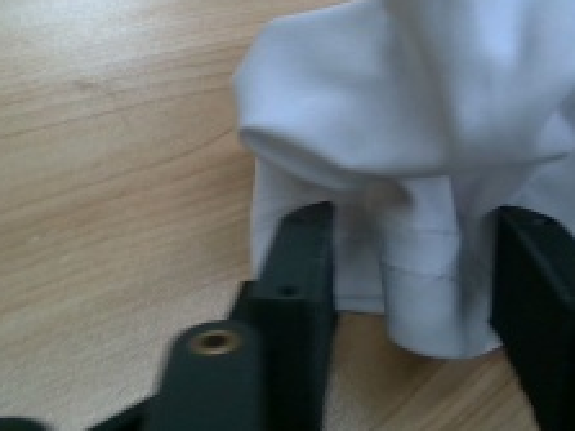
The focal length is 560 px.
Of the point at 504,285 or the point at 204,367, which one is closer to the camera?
the point at 204,367

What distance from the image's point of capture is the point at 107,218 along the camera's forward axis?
0.375 feet

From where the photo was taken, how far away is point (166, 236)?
11.4cm

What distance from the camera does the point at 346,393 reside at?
0.102 metres

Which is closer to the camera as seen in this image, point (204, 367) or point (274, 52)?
point (204, 367)

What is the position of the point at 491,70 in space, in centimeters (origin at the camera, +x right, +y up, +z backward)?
(3.0, 2.1, -7.9)

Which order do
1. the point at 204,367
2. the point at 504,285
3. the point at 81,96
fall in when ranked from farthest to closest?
the point at 81,96 → the point at 504,285 → the point at 204,367

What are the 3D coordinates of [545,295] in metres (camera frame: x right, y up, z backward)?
(0.035, -0.011, -0.071)

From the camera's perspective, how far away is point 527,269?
0.251 feet

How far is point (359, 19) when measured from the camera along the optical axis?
0.091 metres

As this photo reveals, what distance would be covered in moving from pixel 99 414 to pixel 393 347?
5.1 cm

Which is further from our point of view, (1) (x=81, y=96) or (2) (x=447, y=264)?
(1) (x=81, y=96)

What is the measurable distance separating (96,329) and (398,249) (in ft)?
0.179

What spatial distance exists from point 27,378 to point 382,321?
0.194 feet

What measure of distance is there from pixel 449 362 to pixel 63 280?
0.239 ft

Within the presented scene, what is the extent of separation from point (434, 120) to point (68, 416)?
0.244 feet

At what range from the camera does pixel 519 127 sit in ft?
0.258

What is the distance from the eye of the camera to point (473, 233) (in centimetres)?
9.1

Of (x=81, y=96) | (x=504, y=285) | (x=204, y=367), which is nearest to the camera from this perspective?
(x=204, y=367)

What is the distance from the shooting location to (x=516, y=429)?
10.2cm

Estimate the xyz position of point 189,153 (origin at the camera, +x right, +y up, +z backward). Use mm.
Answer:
(-21, 13, -126)

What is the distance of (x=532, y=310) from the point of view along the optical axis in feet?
0.248

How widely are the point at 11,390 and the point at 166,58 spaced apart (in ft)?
0.265
